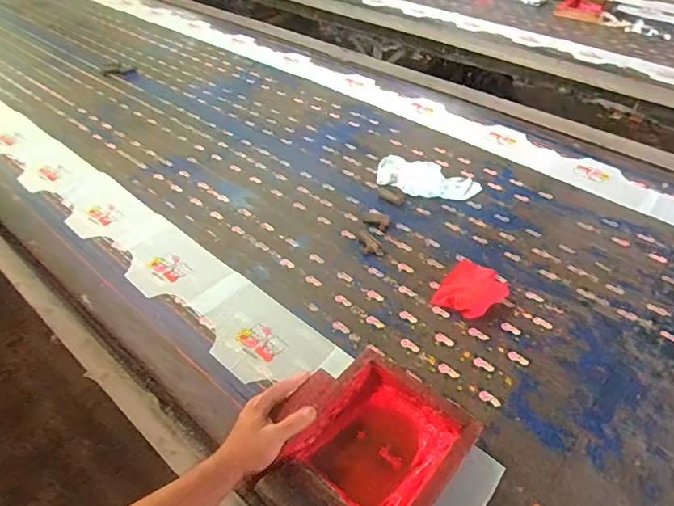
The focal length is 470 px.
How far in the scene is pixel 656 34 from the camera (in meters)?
2.11

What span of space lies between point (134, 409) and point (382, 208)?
2.207 feet

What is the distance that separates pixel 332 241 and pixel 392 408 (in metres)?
0.41

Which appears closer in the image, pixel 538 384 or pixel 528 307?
pixel 538 384

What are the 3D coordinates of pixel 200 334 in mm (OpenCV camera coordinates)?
(-248, 148, 855)

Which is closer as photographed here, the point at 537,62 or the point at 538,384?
the point at 538,384

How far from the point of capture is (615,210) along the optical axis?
3.612 feet

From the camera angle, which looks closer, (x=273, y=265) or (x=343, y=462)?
(x=343, y=462)

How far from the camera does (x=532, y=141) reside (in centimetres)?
135.6

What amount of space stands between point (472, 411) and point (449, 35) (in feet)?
6.49

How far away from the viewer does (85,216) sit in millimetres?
1123

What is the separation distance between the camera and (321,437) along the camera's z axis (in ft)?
2.29

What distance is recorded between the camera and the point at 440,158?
127.7 cm

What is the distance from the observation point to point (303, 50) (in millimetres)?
1904

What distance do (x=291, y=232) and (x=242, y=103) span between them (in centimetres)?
78.1

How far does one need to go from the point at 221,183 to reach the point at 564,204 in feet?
2.78

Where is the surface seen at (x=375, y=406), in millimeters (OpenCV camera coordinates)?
(60, 239, 730)

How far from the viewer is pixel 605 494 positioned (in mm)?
647

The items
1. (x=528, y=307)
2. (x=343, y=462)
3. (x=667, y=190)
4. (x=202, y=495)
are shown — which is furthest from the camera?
(x=667, y=190)

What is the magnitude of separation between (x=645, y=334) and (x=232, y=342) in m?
0.74

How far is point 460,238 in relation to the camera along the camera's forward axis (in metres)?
1.04

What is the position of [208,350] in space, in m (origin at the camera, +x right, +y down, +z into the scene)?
(-0.229, 0.173, 0.833)

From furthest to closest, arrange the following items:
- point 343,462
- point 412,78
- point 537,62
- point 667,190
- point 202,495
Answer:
point 537,62
point 412,78
point 667,190
point 343,462
point 202,495
